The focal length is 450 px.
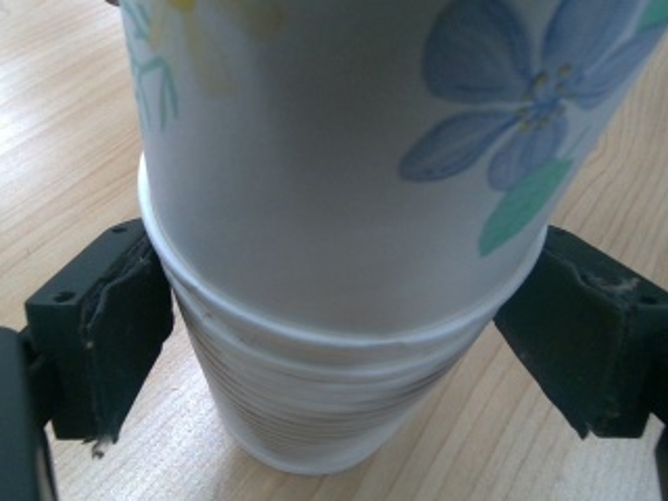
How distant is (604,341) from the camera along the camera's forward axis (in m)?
0.078

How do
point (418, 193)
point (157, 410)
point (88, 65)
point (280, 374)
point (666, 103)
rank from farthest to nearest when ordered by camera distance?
point (666, 103)
point (88, 65)
point (157, 410)
point (280, 374)
point (418, 193)

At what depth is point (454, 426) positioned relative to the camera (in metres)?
0.167

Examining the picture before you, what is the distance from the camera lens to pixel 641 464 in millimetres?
167

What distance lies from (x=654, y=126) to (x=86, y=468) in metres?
0.339

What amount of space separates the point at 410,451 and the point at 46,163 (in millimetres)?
213

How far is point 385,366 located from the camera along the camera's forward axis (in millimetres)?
66

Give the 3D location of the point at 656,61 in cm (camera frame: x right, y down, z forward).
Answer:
(22.0, -12.9, 32.3)

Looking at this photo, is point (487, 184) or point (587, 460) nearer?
point (487, 184)

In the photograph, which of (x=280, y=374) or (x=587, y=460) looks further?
(x=587, y=460)

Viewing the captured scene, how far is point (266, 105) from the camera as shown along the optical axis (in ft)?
0.132

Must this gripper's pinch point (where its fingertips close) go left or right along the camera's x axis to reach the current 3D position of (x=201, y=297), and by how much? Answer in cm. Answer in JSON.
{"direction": "left", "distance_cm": 2.2}

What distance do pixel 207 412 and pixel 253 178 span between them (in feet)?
0.448

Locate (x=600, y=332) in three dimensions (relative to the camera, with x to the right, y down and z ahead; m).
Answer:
(0.044, 0.014, 0.078)

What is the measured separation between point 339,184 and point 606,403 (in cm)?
6.5

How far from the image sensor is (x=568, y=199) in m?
0.239

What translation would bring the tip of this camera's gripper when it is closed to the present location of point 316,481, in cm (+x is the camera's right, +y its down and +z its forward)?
(-0.9, 7.6, 4.0)

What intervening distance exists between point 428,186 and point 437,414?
0.143 metres

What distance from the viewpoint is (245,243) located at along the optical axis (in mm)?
54

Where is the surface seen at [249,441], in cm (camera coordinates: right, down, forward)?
(-2.6, 5.9, 13.8)

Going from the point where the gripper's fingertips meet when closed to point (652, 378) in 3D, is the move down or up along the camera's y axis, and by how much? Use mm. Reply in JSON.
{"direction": "down", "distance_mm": 19}

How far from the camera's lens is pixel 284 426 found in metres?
0.093

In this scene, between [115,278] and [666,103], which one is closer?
[115,278]

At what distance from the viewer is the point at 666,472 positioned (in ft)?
0.228

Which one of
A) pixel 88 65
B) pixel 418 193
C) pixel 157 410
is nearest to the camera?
pixel 418 193

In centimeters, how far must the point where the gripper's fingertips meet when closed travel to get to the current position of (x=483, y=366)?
10.0

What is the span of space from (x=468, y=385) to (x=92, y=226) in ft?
0.572
